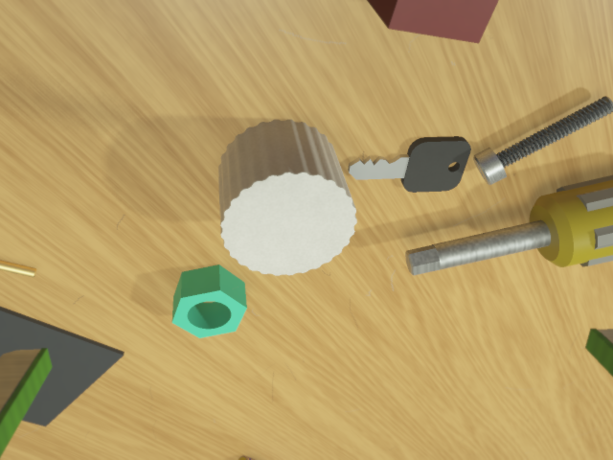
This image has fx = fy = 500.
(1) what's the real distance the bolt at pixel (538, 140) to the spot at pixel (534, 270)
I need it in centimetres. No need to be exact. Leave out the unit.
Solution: 8
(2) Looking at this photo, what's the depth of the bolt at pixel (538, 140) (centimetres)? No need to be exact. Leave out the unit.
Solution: 17
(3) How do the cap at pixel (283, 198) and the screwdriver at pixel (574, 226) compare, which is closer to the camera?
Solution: cap
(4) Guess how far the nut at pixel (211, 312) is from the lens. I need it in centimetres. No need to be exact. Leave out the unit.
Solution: 20
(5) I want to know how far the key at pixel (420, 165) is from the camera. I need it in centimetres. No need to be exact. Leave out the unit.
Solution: 17
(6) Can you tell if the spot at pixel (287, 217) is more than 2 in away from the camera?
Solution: Yes.
